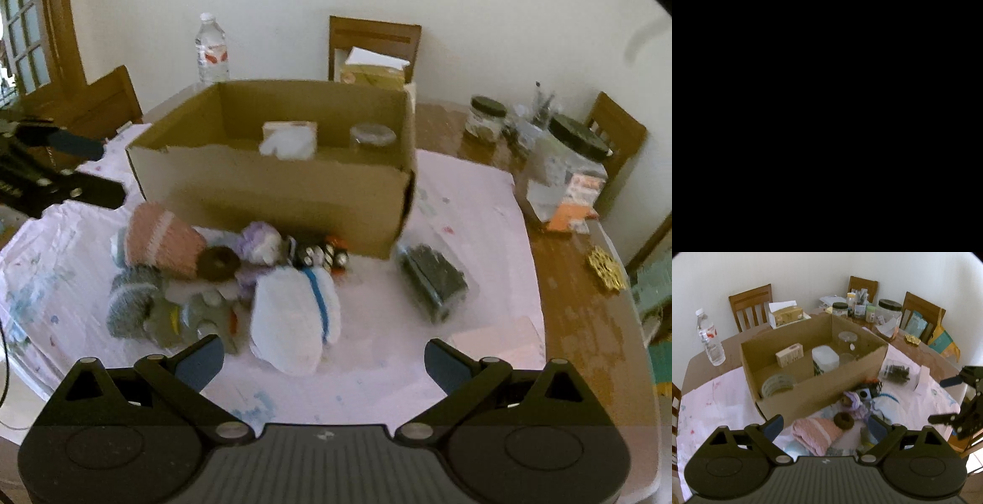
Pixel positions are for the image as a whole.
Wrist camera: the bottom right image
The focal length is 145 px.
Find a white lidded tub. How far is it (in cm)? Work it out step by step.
Pixel: (825, 358)
Edges: (813, 362), (838, 354)
Size in the image = sqrt((838 - 813)^2 + (362 - 354)^2) = 26 px
Physical size ≈ 5.5 cm
Distance = focal length * physical size / size in the image = 145 * 5.5 / 26 = 30.7 cm
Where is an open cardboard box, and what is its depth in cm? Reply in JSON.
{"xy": [823, 385], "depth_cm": 24.4}
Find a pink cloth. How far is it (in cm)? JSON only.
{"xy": [816, 433], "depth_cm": 21.0}
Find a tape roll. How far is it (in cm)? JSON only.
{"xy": [777, 384], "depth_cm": 32.5}
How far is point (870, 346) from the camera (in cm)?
34.6
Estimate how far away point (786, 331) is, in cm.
37.0
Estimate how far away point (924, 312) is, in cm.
83.5
